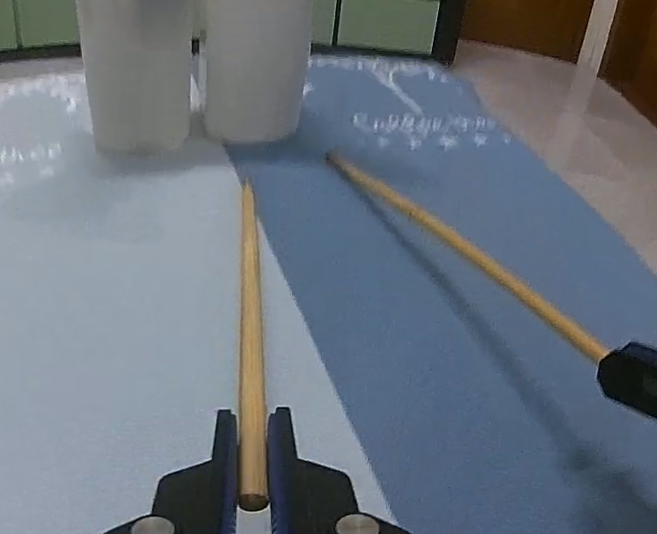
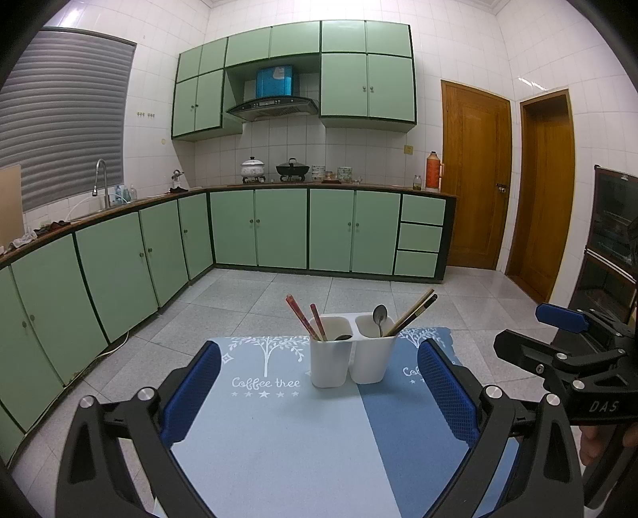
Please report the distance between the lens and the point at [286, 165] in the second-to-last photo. 34.2 cm
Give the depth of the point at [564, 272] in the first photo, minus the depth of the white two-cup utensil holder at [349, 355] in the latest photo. -9.8 cm
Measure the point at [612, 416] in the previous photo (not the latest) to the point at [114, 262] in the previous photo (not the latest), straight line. 25.7 cm
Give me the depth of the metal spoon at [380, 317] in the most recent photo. 43.8 cm
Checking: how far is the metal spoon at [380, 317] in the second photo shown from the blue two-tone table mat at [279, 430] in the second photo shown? 26.9 cm
